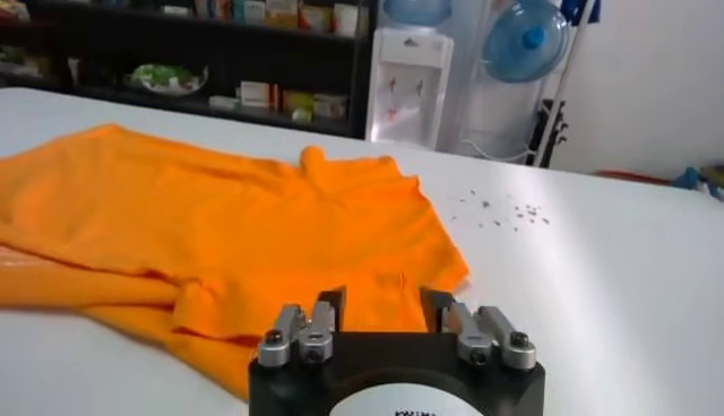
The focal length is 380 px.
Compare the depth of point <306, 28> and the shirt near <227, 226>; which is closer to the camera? The shirt near <227, 226>.
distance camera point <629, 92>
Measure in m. 1.62 m.
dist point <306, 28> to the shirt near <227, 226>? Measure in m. 1.49 m.
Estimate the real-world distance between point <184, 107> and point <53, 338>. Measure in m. 1.69 m.
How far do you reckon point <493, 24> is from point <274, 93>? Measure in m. 1.02 m.
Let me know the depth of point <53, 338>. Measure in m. 0.25 m.
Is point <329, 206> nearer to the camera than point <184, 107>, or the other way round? Point <329, 206>.
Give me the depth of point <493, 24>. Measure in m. 1.34 m.
